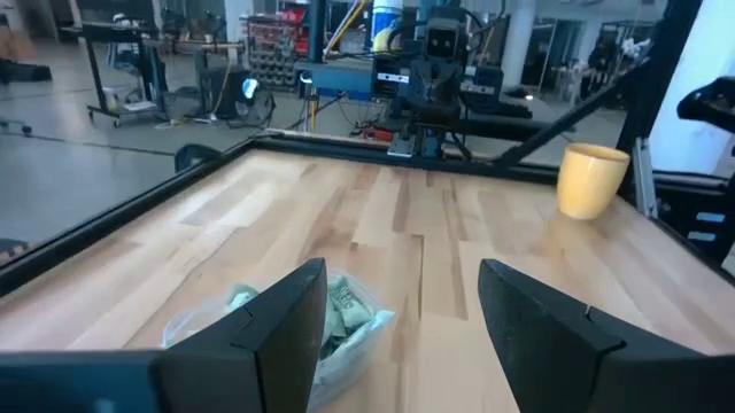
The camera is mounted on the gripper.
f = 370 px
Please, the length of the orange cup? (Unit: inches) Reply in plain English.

Physically, the orange cup is about 4.9in in length.

